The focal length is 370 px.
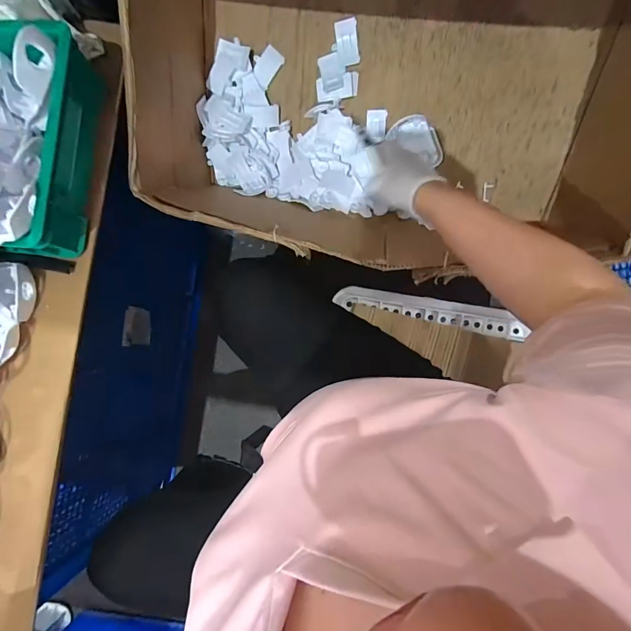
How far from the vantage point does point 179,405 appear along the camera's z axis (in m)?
0.963

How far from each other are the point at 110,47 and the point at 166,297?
0.554 metres

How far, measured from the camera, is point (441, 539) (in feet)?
0.573

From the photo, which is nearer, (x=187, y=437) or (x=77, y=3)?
(x=77, y=3)

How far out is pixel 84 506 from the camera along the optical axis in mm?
638

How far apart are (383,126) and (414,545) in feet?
2.227

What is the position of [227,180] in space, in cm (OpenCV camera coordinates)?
(-17.9, -26.9, 73.6)

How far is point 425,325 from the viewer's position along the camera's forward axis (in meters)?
0.657

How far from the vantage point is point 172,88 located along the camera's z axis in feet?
1.824

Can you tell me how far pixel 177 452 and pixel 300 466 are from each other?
2.615 feet

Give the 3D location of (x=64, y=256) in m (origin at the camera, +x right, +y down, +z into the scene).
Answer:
(-0.342, -0.079, 0.487)

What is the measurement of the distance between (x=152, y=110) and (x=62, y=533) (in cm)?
68.3

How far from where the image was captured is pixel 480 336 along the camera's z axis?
2.088 ft

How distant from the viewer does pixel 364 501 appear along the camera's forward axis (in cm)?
21.9

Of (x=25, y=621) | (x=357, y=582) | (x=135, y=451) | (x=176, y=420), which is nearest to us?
(x=357, y=582)

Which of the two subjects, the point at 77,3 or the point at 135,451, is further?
the point at 135,451

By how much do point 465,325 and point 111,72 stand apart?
664 mm

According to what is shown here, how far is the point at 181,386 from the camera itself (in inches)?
38.05

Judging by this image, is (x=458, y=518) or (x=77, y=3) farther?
(x=77, y=3)

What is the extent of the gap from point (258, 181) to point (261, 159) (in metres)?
0.041

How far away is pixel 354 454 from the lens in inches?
9.99

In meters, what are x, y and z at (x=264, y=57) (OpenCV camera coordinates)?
(-0.089, -0.445, 0.642)

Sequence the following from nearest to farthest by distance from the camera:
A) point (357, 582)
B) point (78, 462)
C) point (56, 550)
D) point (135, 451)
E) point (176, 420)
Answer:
point (357, 582), point (56, 550), point (78, 462), point (135, 451), point (176, 420)
